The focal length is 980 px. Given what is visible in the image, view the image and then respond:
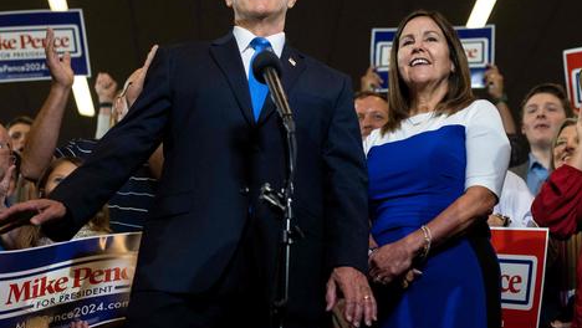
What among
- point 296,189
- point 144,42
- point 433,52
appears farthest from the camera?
point 144,42

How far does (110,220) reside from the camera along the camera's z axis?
384 cm

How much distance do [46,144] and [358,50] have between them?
655cm

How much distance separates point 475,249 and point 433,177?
24cm

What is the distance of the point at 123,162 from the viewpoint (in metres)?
2.55

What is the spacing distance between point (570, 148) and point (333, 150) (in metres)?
2.01

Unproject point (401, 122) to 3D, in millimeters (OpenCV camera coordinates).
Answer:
(352, -134, 3144)

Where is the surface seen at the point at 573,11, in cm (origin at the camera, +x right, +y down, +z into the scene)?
(271, -146, 943)

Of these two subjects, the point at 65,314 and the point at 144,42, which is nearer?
the point at 65,314

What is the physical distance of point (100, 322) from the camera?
339 centimetres

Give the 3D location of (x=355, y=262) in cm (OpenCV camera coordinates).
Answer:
(16, 25, 251)

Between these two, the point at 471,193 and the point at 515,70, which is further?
the point at 515,70

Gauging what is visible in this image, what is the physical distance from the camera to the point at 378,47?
20.4 feet

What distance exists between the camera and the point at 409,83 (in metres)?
3.18

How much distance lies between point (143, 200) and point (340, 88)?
1.26 m

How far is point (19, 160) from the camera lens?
14.2 feet

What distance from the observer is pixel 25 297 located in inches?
127

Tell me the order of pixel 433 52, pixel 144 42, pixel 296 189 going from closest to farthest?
pixel 296 189, pixel 433 52, pixel 144 42

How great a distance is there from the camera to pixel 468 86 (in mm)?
3141

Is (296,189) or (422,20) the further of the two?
(422,20)

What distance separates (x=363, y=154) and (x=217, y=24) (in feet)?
23.5

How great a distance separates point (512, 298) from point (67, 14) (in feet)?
10.6

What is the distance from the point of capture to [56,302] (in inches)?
130
